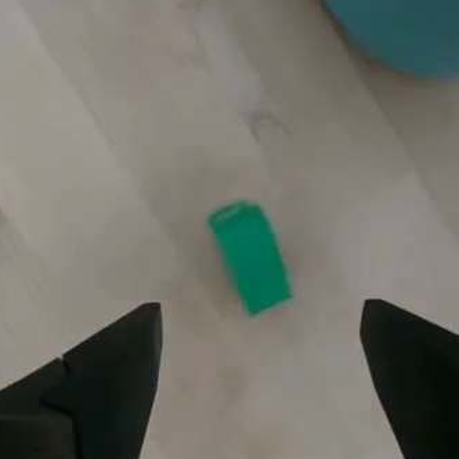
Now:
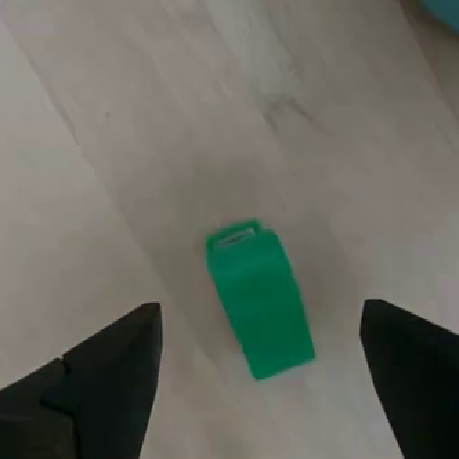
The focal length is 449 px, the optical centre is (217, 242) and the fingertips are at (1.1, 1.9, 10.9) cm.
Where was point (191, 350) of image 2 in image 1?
[200, 299]
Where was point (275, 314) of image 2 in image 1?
[262, 262]
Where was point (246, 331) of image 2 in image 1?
[242, 277]
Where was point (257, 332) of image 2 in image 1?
[250, 276]
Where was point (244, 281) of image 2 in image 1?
[239, 240]
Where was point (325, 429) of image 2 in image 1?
[303, 353]
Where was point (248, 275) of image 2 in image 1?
[242, 236]
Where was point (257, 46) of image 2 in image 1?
[239, 73]
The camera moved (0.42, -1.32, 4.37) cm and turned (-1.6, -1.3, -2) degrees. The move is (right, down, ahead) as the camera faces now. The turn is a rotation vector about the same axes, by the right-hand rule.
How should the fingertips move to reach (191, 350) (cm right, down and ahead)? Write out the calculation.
Match in image 1: (200, 299)
Lens distortion: small
Corrected for the turn = (200, 299) rotated by (1.6, 1.3, 2) degrees = (208, 286)
Shift in y = 286 − 350 = -64 px
Pixels from centre = 286 − 242 = 44 px
Depth = (focal length × move down − pixels from centre × move ahead) / shift = (449 × (-1.32) − 44 × 4.37) / (-64) = (-592.68 − 192.28) / (-64) = -784.96 / (-64) = 12.3 cm
Right of the camera = (x − centre x) × depth / focal length = (191 − 217) × 12.3 / 449 = -0.7 cm
Down from the camera = (y − centre y) × depth / focal length = (350 − 242) × 12.3 / 449 = 3.0 cm
Offset = (right, down, depth) − fingertips = (-0.7, 3.0, 12.3) − (1.1, 1.9, 10.9) = (-1.8, 1.1, 1.4) cm
Is that point where the fingertips would close? maybe
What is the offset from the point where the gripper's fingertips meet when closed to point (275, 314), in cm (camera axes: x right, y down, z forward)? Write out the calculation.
Match in image 1: (262, 262)
Lens distortion: small
Corrected for the turn = (262, 262) rotated by (1.6, 1.3, 2) degrees = (272, 251)
Shift in y = 251 − 314 = -63 px
Pixels from centre = 251 − 242 = 9 px
Depth = (focal length × move down − pixels from centre × move ahead) / shift = (449 × (-1.32) − 9 × 4.37) / (-63) = (-592.68 − 39.33) / (-63) = -632.01 / (-63) = 10.0 cm
Right of the camera = (x − centre x) × depth / focal length = (275 − 217) × 10.0 / 449 = 1.3 cm
Down from the camera = (y − centre y) × depth / focal length = (314 − 242) × 10.0 / 449 = 1.6 cm
Offset = (right, down, depth) − fingertips = (1.3, 1.6, 10.0) − (1.1, 1.9, 10.9) = (0.2, -0.3, -0.9) cm
Is that point where the fingertips would close? yes
